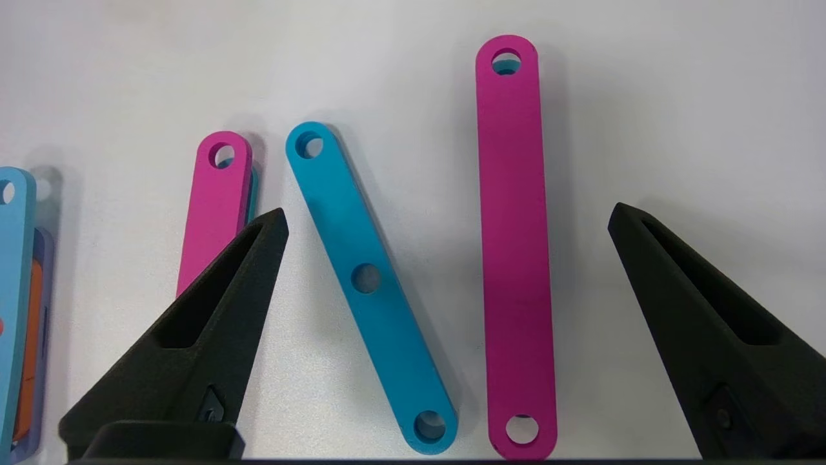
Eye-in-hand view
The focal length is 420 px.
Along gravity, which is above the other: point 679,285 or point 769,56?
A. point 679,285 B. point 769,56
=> A. point 679,285
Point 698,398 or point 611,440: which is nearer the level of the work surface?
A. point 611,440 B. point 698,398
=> A. point 611,440
